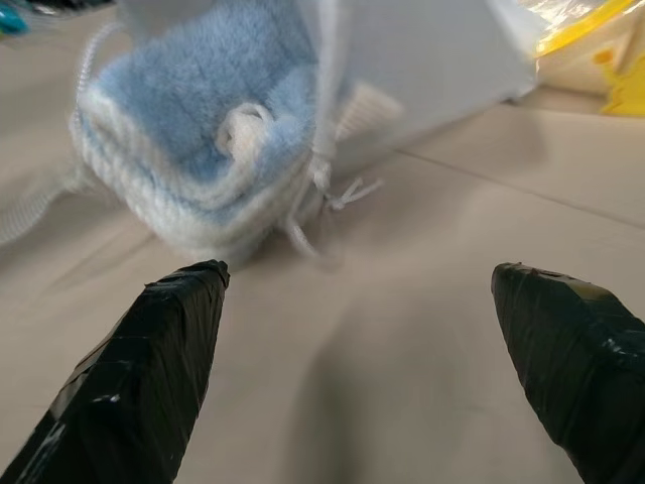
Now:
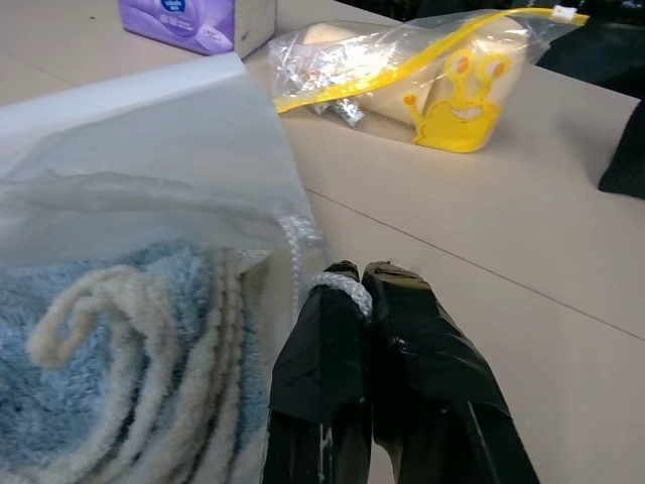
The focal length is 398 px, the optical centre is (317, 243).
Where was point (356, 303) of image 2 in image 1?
on the gripper
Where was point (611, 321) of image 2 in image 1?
out of view
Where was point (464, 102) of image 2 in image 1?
out of view
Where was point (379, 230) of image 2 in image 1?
[585, 218]
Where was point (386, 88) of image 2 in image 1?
[567, 48]
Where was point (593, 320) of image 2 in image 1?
out of view
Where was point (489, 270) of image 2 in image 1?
out of view
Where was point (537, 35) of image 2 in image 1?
out of view
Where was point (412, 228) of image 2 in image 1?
[631, 214]
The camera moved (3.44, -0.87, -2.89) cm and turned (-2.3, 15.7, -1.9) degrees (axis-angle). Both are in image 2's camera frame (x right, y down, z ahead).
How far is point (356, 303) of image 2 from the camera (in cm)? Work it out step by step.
Match in image 1: it moves with the camera, so can't triangulate
Depth ≈ 7.2 cm
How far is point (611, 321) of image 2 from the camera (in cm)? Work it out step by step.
Match in image 1: out of view, so can't triangulate
Depth ≈ 21.3 cm
